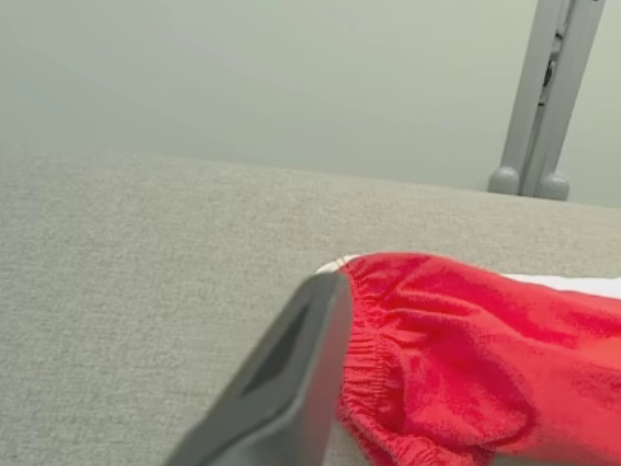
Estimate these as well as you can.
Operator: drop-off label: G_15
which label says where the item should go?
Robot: G_15
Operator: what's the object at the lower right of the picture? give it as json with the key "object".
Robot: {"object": "red fabric item"}
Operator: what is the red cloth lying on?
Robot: it's lying on a greyish-beige textured surface.
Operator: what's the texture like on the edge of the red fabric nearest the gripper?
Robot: gathered and ruffled
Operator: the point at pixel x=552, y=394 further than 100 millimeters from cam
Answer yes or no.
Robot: Yes
